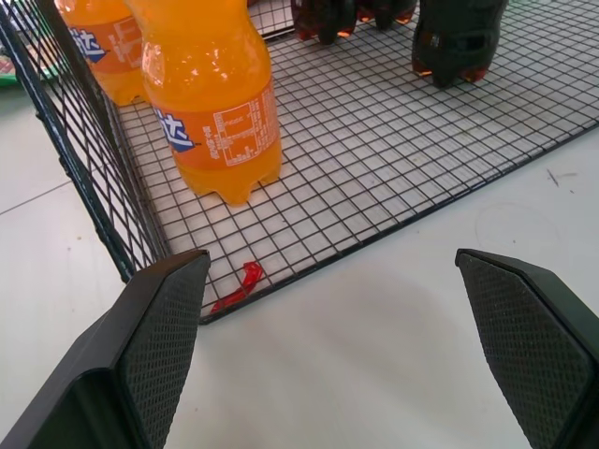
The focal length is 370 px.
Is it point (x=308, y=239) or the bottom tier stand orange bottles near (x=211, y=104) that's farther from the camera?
point (x=308, y=239)
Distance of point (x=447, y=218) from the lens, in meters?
approx. 0.197m
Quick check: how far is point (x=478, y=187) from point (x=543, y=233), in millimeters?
approx. 41mm
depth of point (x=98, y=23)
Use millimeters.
approx. 249mm
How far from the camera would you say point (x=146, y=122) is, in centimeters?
approx. 28.2cm
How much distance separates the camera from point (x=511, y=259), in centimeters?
approx. 8.6cm
